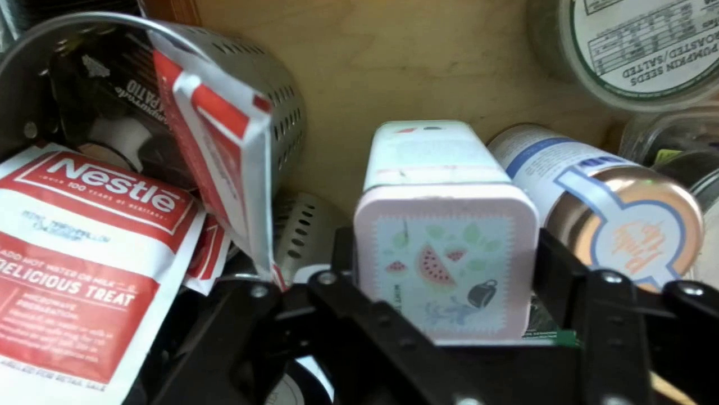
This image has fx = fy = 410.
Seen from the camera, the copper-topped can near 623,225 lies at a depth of 180mm.
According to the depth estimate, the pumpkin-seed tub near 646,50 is 226mm from the camera.
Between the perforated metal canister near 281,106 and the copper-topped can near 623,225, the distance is 176mm.
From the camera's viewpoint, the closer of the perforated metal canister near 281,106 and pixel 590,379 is pixel 590,379.
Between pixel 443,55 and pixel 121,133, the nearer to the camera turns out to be pixel 121,133.
